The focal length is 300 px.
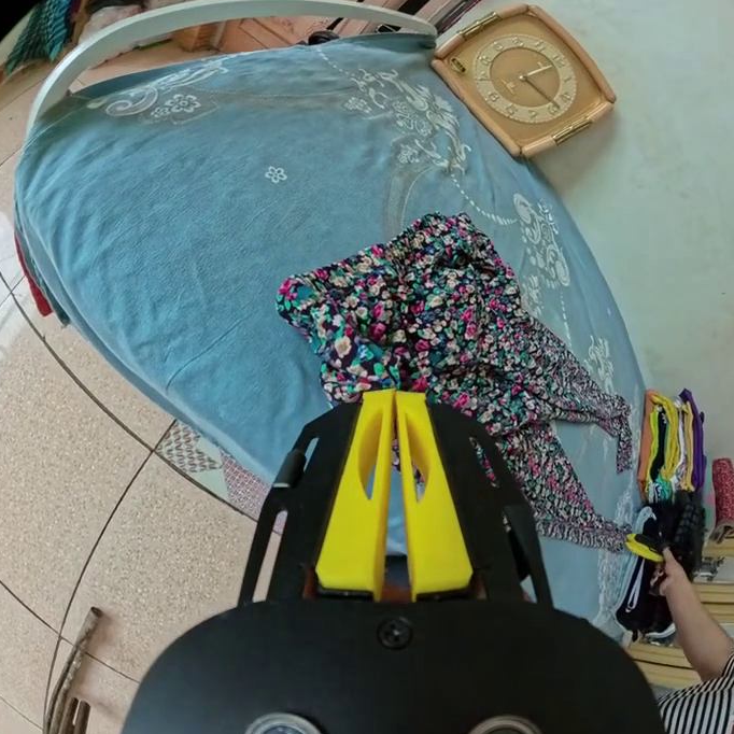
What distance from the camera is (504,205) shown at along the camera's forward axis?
0.619 meters

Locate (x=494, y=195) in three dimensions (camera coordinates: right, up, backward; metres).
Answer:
(0.282, 0.405, -0.606)

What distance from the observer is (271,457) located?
0.278m

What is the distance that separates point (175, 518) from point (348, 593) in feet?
3.000

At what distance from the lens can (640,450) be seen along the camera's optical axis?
3.034 ft

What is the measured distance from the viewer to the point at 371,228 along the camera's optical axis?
38.4 centimetres

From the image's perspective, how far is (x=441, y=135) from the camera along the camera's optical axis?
0.557 meters

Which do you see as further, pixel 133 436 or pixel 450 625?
pixel 133 436

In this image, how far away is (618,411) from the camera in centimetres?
74.0

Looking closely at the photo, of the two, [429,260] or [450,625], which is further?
[429,260]

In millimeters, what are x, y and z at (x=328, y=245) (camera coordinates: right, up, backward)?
(-46, 142, -345)

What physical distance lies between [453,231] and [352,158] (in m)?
0.187

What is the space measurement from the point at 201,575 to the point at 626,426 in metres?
1.472

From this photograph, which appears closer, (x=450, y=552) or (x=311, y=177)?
(x=450, y=552)

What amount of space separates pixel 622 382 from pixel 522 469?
0.827 meters

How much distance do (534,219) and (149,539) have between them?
138.1 centimetres

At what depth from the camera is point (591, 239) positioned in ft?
2.991

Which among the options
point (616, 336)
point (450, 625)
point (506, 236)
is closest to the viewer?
point (450, 625)

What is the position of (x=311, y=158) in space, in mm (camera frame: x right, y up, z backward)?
(-80, 285, -363)

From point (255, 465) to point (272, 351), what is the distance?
11.4 centimetres

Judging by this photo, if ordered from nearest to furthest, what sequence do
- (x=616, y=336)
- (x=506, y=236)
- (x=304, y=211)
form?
(x=304, y=211) < (x=506, y=236) < (x=616, y=336)

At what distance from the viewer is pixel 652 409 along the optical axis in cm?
98.9

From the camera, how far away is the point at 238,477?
2.652 feet
